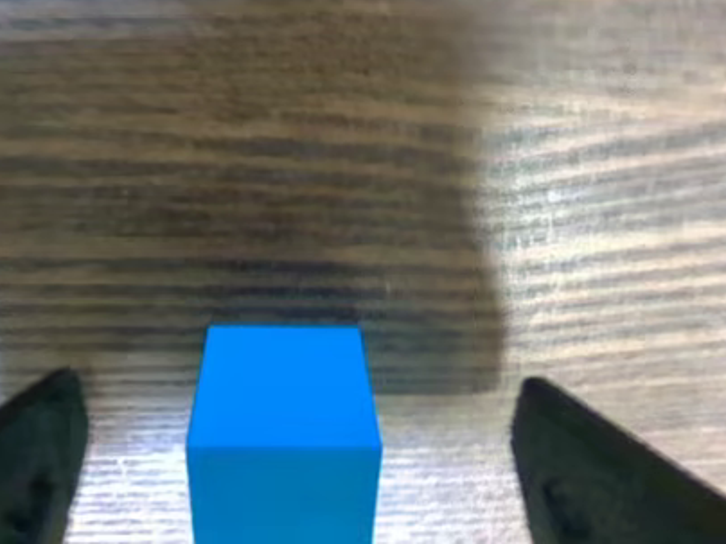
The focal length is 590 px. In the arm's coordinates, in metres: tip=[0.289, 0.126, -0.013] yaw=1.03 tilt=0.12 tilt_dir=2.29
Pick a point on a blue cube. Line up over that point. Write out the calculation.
Blue cube: pixel (284, 386)
Going straight down, the gripper lands at: (299, 407)
Gap right in the picture ≈ -0.002 m
Gap up in the picture ≈ 0.011 m
Picture right, in the arm's axes = (cos(yaw), sin(yaw)) = (cos(1.03), sin(1.03)) = (0.515, 0.857)
Picture up, in the arm's axes = (-sin(yaw), cos(yaw)) = (-0.857, 0.515)
Move = gap right * picture right + gap up * picture up = -0.002 * (0.515, 0.857) + 0.011 * (-0.857, 0.515) = (-0.010, 0.004) m
New position = tip + move = (0.289, 0.126) + (-0.010, 0.004) = (0.279, 0.130) m
Distance to move = sqrt((-0.010)^2 + 0.004^2) = 0.011 m
Lined up already (within 0.02 m)? 0.011 < 0.02, so yes
